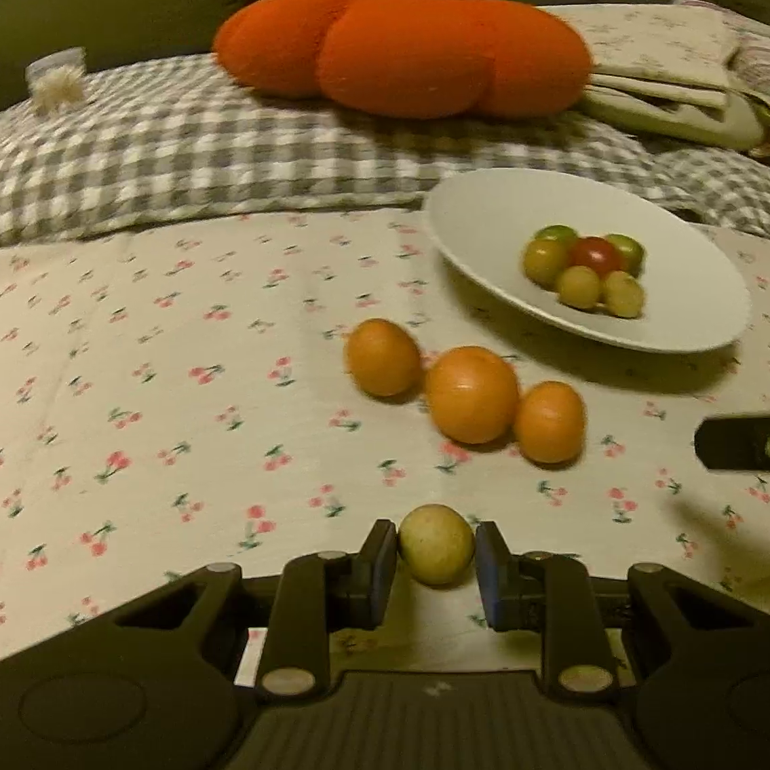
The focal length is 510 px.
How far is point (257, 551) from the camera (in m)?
0.177
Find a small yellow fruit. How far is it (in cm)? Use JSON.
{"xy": [435, 545], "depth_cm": 15.3}
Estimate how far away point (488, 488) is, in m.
0.208
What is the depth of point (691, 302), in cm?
28.8
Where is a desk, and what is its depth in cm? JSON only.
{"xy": [70, 337], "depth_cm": 23.9}
